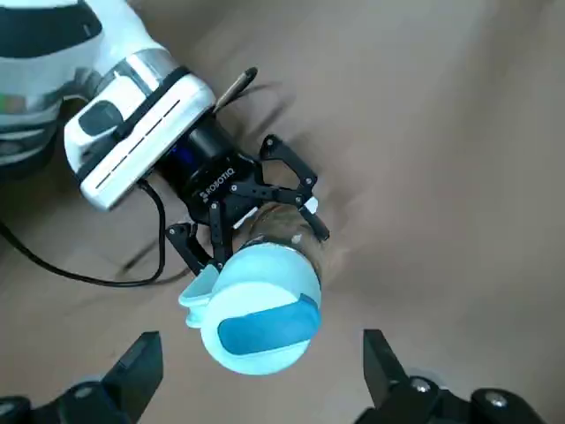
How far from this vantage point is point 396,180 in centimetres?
36.5

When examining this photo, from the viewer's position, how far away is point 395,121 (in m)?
0.361

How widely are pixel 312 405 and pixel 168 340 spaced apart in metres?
0.184

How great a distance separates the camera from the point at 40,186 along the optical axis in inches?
15.92

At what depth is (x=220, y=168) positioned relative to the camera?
1.028 ft

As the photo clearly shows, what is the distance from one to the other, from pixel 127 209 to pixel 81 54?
0.588ft

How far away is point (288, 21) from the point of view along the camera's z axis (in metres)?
0.365

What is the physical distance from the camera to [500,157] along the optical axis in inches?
13.90

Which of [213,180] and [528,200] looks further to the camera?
[528,200]

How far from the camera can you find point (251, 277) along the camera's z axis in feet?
0.596

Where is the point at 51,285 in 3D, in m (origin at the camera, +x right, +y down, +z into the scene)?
(-0.282, 0.088, 0.412)

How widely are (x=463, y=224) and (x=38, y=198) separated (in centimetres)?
48.8

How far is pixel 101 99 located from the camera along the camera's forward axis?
0.270 metres

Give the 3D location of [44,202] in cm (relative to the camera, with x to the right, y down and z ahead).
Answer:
(-28.6, -1.3, 40.5)

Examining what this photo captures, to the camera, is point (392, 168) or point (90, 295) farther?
point (90, 295)

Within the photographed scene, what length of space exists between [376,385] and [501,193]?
0.320 metres

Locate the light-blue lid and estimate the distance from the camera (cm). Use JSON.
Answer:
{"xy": [260, 309], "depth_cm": 17.7}

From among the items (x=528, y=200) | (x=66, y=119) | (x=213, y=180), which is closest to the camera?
(x=213, y=180)
